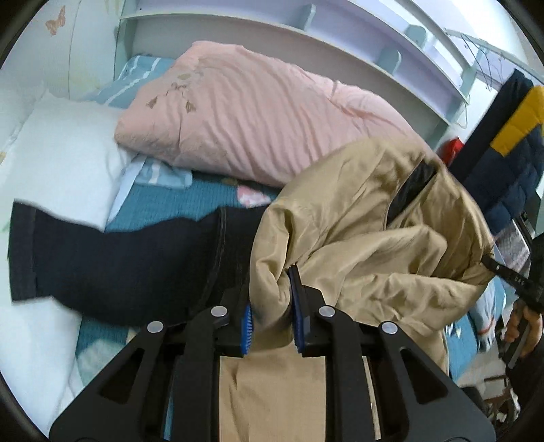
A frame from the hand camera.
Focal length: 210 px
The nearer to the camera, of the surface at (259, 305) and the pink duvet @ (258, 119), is the surface at (259, 305).
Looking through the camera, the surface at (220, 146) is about 337 mm away.
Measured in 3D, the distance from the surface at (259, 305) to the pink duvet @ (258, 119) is 332 mm.
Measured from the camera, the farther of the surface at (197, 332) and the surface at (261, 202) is the surface at (261, 202).
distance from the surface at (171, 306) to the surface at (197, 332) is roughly 201 mm
